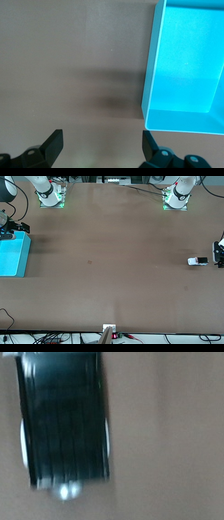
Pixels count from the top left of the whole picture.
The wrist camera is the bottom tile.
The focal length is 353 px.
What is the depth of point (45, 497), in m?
0.239
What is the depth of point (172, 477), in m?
0.249
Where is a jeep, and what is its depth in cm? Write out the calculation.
Pixel: (58, 402)
Edge pixels: (17, 380), (103, 378)
Apparent size = √((103 - 17)² + (380 - 378)²) = 86 px
Real size ≈ 4.9 cm
Distance from the camera = focal length × real size / apparent size = 353 × 4.9 / 86 = 20.1 cm
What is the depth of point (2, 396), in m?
0.224
